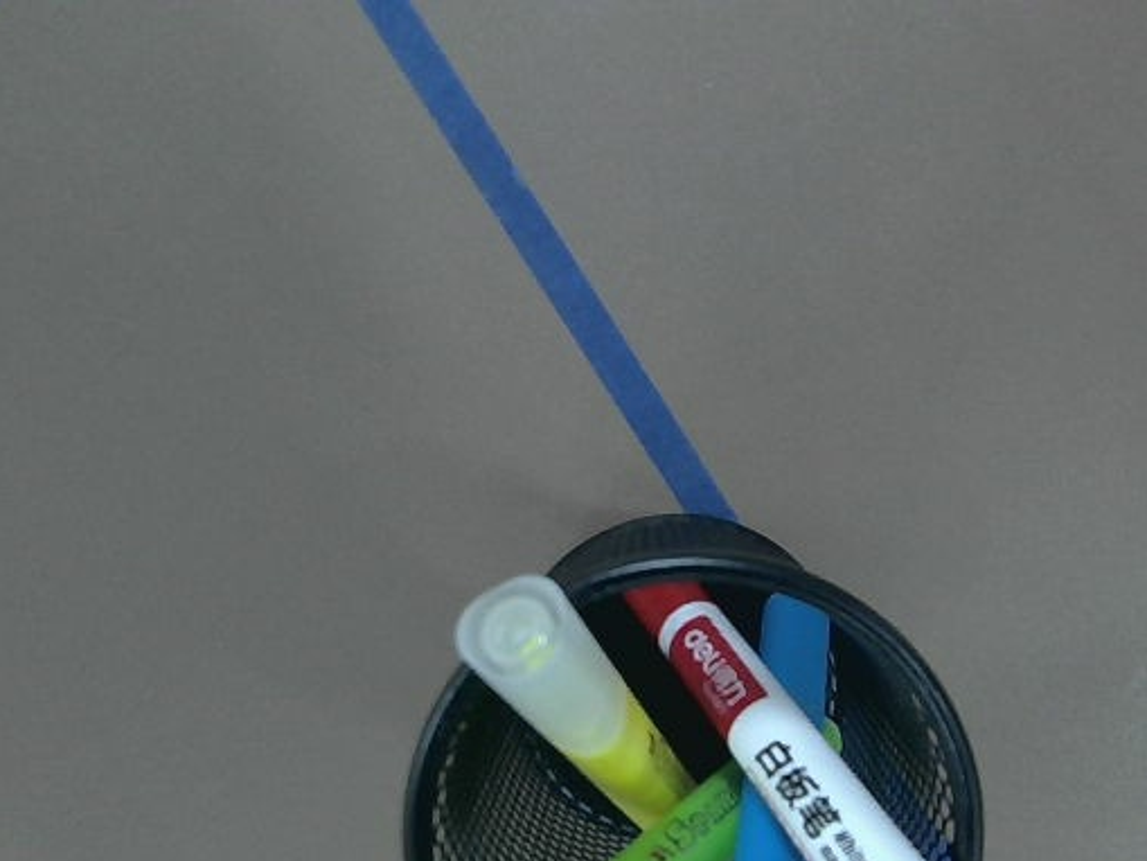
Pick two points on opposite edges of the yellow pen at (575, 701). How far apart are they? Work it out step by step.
True size ≈ 1.5 cm
Edges: (544, 733), (612, 665)
Apparent size = √((612 − 544)² + (733 − 665)²) = 96 px
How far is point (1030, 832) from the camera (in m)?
0.260
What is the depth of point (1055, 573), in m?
0.253
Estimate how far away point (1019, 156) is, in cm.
24.2
